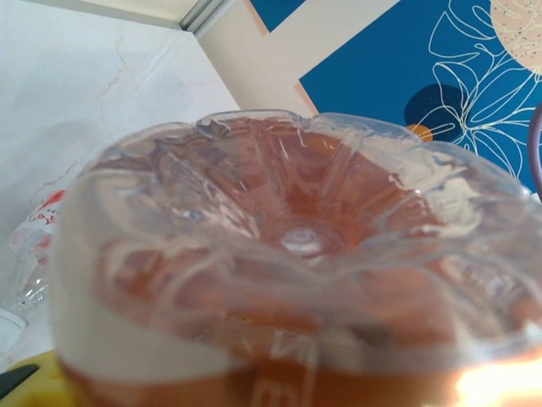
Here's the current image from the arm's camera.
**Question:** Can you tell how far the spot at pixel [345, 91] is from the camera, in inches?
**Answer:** About 26.0 inches

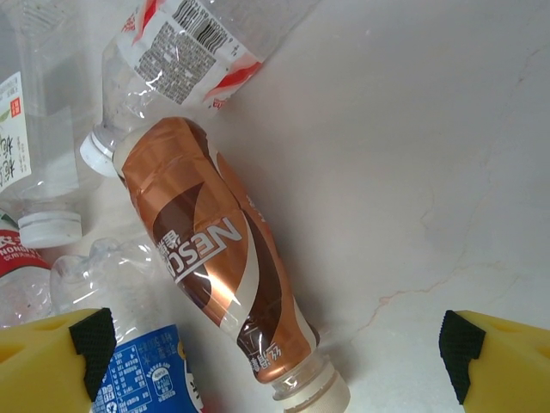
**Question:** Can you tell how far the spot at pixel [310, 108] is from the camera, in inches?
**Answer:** About 7.5 inches

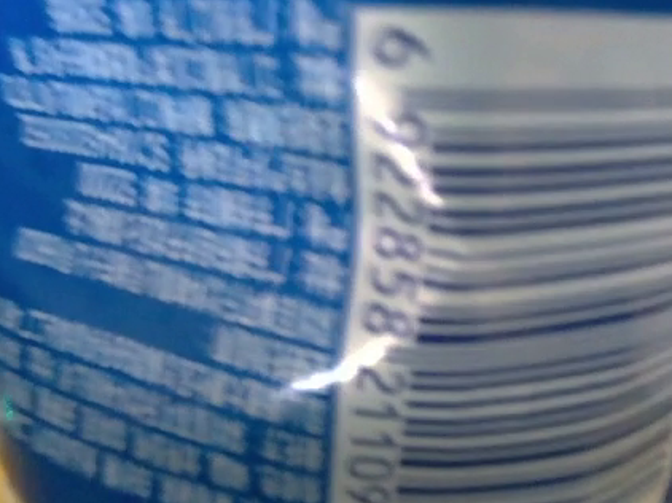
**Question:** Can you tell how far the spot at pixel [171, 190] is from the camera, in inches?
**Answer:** About 1.4 inches

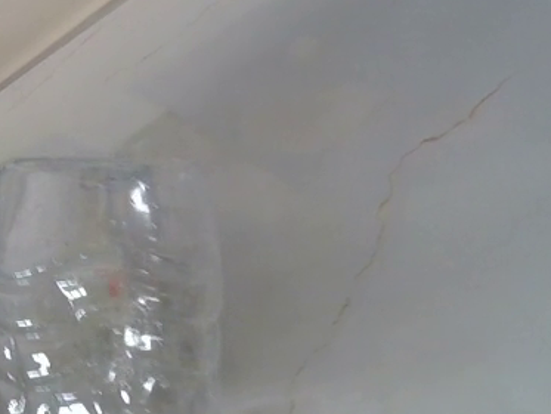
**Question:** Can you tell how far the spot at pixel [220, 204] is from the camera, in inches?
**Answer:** About 15.0 inches

